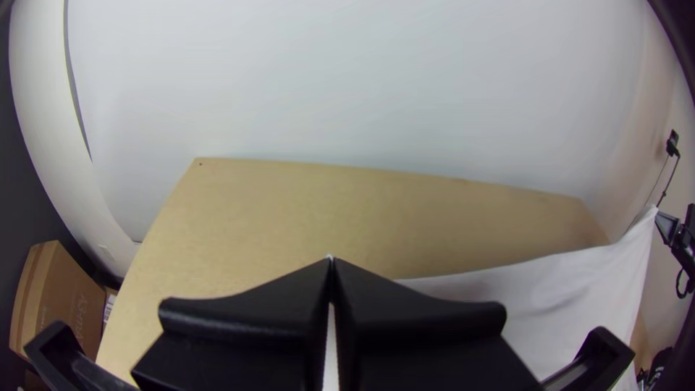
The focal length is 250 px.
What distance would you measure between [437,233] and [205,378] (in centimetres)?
41.1

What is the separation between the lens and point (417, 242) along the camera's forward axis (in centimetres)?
36.9

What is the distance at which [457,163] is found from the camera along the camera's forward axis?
52.4 centimetres

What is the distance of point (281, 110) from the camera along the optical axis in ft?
1.435

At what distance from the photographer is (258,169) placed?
470 mm

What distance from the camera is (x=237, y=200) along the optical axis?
15.70 inches

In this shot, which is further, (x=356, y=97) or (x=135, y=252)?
(x=135, y=252)

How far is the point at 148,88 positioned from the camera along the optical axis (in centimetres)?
37.4

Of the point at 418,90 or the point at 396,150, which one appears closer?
the point at 418,90

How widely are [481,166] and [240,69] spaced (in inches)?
22.25

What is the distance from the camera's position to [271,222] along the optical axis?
371mm

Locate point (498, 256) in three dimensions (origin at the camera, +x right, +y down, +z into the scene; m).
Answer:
(0.290, 0.102, 0.357)

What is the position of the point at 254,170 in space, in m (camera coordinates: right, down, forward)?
(-0.148, -0.053, 0.463)

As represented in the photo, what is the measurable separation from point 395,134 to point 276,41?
28.7cm

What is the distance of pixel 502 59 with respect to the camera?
1.164 ft

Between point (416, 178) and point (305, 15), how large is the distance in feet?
1.251

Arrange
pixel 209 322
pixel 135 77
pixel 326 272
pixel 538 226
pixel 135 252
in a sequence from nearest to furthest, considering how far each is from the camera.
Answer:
pixel 209 322 → pixel 326 272 → pixel 135 77 → pixel 538 226 → pixel 135 252
